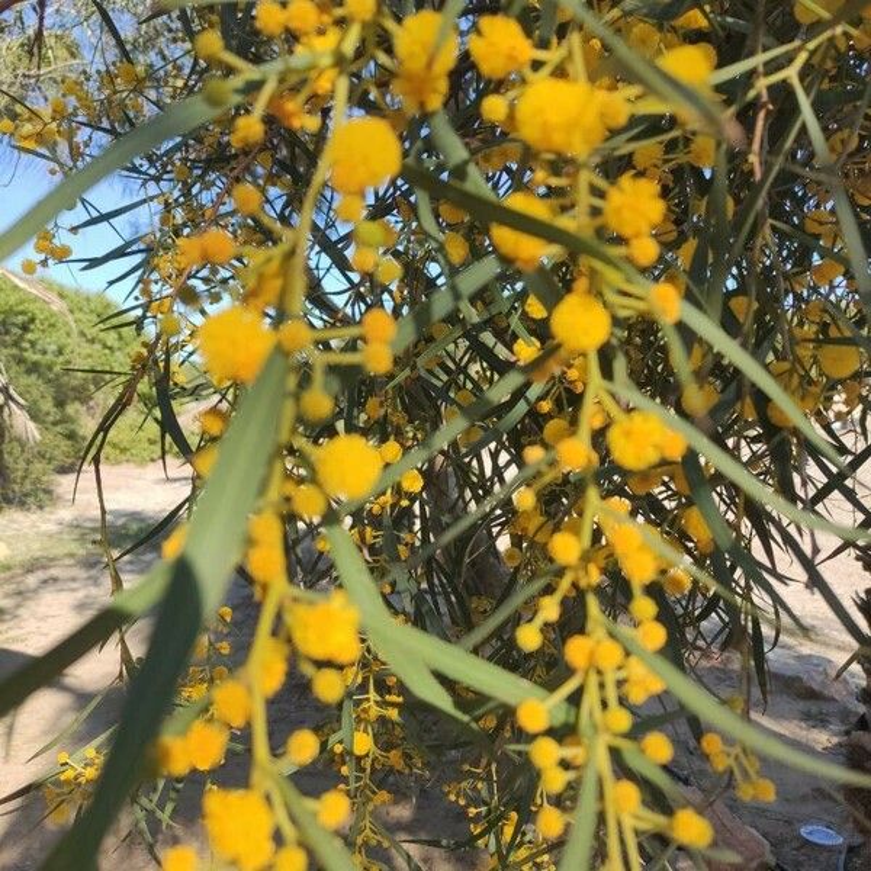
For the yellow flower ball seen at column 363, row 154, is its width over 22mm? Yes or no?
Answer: no
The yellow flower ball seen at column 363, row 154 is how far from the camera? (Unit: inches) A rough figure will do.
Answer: 9in
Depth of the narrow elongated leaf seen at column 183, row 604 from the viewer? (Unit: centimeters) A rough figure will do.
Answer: 20cm
